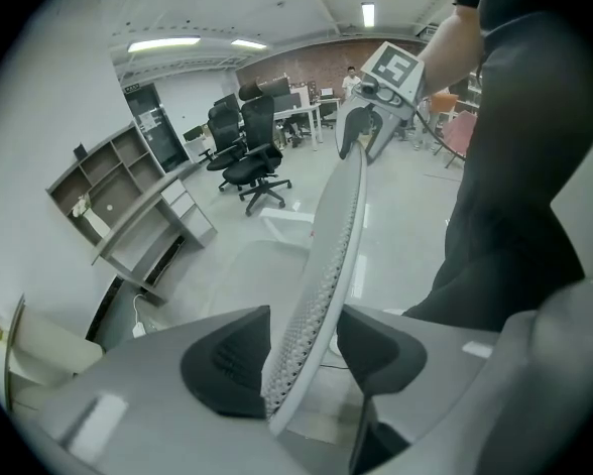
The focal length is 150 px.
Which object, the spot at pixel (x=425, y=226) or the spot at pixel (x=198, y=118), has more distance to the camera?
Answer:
the spot at pixel (x=198, y=118)
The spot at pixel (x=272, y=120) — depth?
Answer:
1.18 m
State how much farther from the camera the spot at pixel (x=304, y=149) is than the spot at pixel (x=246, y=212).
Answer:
1.07 m
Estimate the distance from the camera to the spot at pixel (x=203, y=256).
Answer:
1.38 m
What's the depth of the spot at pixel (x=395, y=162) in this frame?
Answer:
1.84 m
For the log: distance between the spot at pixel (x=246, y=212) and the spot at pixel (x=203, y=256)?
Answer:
0.65 m
